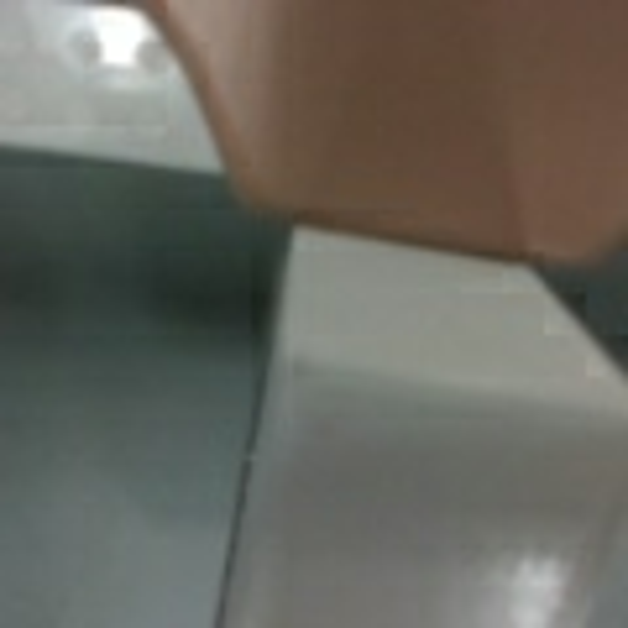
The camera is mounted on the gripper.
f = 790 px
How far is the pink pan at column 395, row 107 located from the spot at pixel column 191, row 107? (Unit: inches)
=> About 1.0 inches.
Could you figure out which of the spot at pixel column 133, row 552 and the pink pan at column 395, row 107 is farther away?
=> The spot at pixel column 133, row 552.
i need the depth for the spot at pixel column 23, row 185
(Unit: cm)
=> About 11.4 centimeters.
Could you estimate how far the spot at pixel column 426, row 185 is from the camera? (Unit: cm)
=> About 6.1 centimeters.
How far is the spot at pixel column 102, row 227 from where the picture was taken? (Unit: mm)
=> About 117 millimeters.
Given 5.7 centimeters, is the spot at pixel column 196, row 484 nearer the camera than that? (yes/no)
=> No.
